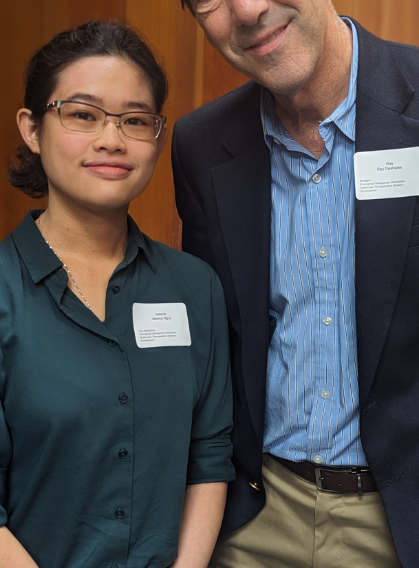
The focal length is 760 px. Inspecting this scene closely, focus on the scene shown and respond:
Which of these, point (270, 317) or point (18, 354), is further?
point (270, 317)

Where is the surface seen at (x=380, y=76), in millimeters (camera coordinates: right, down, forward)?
(281, -340, 1225)

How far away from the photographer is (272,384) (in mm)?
1336

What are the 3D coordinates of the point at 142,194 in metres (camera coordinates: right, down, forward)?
(-0.13, -0.17, 1.42)

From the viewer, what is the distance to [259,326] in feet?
4.25

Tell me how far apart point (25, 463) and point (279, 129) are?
67 cm

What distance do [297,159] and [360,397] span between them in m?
0.41

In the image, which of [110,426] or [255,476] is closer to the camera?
[110,426]

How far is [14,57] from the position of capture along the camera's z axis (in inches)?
104

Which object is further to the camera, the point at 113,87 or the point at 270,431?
the point at 270,431

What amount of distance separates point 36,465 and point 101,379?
143 mm

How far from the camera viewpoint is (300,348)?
50.9 inches

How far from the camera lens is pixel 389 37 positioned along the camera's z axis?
8.56 feet

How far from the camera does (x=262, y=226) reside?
1.29 m

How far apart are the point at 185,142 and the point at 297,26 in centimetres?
36

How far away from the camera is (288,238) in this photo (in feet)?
4.23

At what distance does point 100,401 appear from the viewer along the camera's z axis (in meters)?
1.09

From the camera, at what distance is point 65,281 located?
1.11 metres

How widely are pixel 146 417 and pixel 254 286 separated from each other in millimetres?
295

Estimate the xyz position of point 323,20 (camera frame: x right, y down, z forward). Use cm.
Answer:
(18, -42, 118)

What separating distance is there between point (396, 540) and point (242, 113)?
77cm
